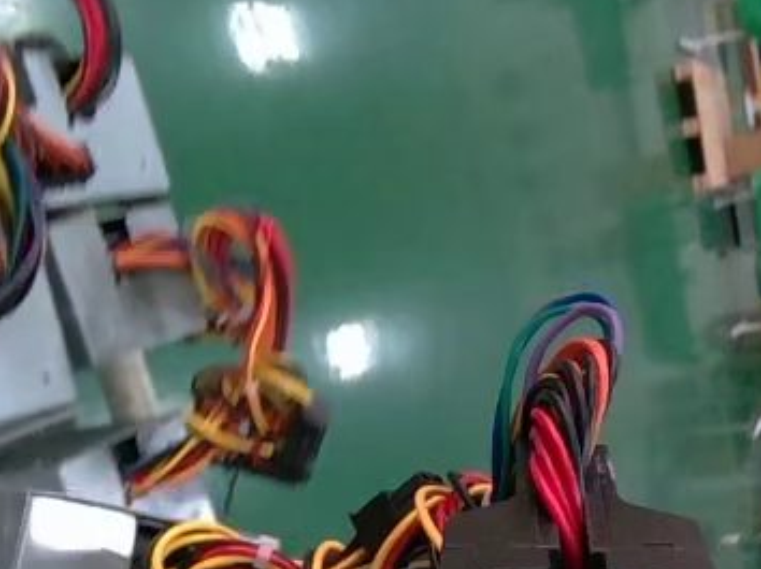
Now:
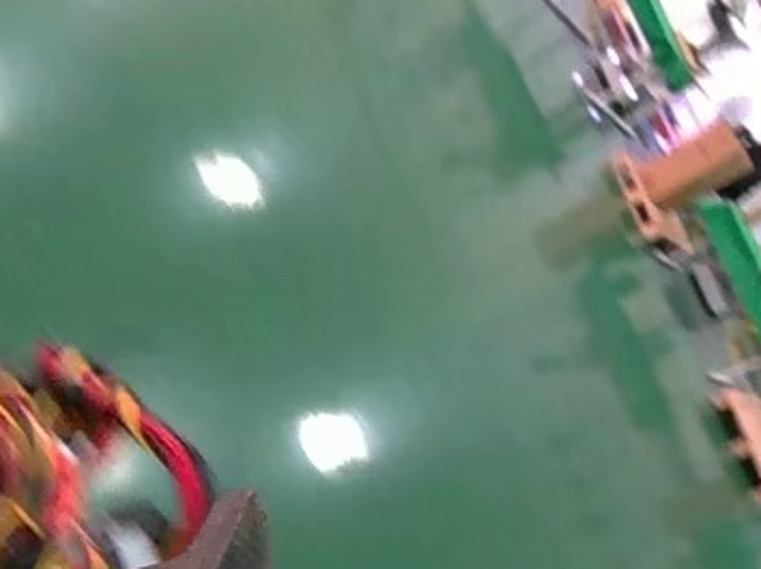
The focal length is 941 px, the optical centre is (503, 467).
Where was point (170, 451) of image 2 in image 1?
out of view
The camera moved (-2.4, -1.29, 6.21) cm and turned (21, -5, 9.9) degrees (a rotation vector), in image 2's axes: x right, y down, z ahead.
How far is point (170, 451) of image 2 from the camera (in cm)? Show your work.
Same point in image 1: out of view, so can't triangulate
Depth by eye ≈ 43.0 cm
